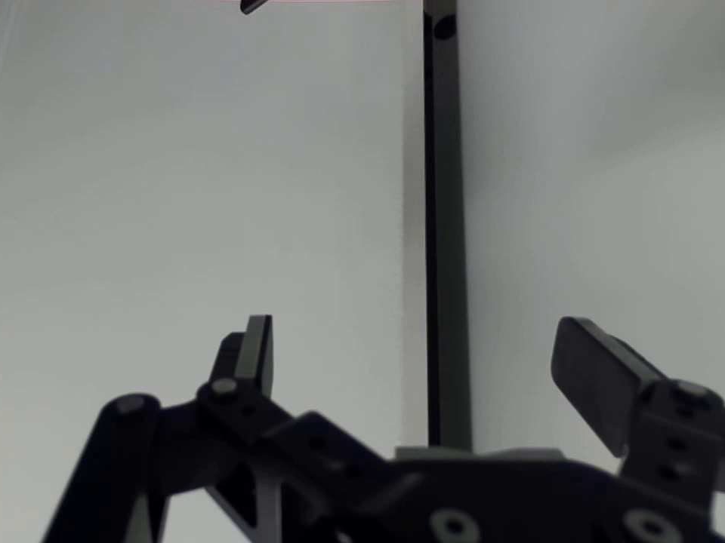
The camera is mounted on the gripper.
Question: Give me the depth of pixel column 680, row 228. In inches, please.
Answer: 7.7 inches

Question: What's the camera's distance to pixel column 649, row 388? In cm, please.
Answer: 12.2 centimeters

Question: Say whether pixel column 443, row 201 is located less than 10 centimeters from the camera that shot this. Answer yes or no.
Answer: no

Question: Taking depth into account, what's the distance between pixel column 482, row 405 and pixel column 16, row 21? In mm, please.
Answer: 790 millimeters

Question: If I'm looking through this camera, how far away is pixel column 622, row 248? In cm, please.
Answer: 20.5 centimeters

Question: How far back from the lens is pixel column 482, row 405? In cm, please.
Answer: 21.7 centimeters

